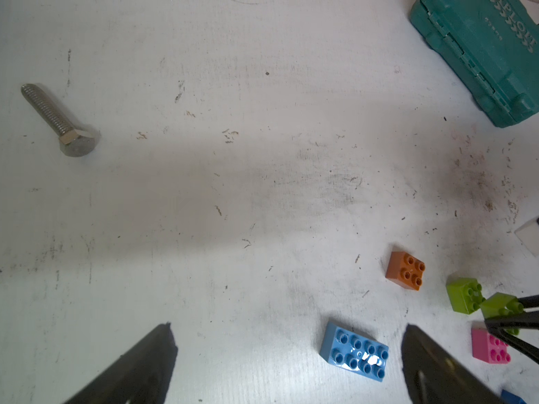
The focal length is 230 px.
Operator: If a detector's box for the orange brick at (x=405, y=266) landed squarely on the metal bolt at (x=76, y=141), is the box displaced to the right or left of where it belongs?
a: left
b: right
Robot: a
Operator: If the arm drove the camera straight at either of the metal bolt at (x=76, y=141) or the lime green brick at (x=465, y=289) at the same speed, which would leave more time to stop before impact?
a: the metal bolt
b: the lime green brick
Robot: b
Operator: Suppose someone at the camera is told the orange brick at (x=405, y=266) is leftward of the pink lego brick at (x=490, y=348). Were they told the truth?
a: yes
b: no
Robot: a
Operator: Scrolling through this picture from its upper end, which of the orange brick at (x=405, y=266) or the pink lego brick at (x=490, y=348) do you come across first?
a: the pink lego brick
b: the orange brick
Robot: b
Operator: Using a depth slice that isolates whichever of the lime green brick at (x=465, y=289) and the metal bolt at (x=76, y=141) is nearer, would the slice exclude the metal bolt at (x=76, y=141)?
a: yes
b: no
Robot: b
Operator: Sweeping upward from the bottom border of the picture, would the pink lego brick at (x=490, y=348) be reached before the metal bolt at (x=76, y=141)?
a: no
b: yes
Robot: b
